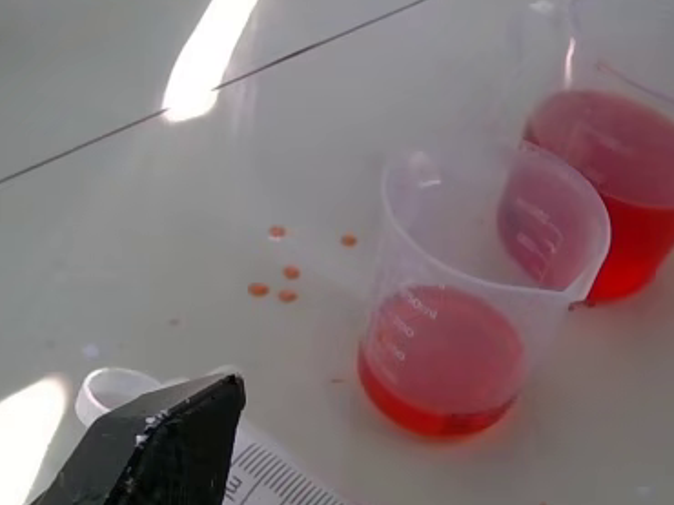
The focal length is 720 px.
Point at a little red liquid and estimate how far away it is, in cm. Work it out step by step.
Location: (441, 354)
Endpoints: (367, 332), (516, 393)
Apparent size = sqrt((516 - 367)^2 + (393 - 332)^2) = 161 px
Actual size ≈ 6.0 cm
Depth = focal length * actual size / apparent size = 720 * 6.0 / 161 = 26.8 cm
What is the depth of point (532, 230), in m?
0.270
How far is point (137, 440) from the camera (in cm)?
7.3
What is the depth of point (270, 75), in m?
0.404
